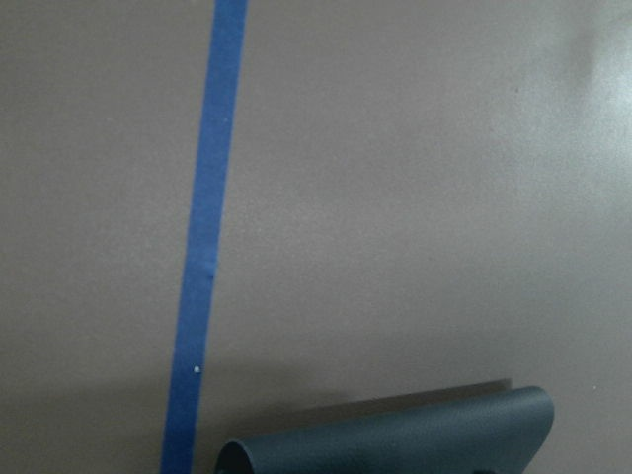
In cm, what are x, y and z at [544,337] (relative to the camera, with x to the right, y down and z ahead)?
(13.2, 5.9, 26.4)

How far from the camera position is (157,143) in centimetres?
14.1

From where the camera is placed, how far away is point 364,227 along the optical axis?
185 millimetres

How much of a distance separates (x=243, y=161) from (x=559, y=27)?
209 mm

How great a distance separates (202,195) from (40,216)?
47mm

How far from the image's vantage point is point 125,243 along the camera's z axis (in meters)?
0.139

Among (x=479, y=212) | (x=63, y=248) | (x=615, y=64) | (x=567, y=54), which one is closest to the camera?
(x=63, y=248)

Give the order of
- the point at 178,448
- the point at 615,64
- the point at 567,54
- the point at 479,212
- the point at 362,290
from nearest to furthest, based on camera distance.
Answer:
the point at 178,448 → the point at 362,290 → the point at 479,212 → the point at 567,54 → the point at 615,64

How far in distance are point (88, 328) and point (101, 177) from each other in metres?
0.045

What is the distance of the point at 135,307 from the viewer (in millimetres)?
142

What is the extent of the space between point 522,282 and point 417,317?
0.080m

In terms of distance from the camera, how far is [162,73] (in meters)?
0.140

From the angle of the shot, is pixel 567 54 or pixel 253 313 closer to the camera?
pixel 253 313

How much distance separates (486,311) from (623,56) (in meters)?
0.202

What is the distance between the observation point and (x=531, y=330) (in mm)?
256

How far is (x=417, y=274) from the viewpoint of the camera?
206mm

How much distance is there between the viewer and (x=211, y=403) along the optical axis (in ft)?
0.514

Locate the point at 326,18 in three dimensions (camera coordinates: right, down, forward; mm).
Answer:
(4, -80, 168)

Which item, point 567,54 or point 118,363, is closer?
point 118,363

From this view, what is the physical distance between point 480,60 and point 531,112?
0.158 ft

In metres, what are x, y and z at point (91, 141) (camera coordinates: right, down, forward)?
(-0.065, -0.027, 0.132)

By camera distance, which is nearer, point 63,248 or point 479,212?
point 63,248

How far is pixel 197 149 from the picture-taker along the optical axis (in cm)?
14.9
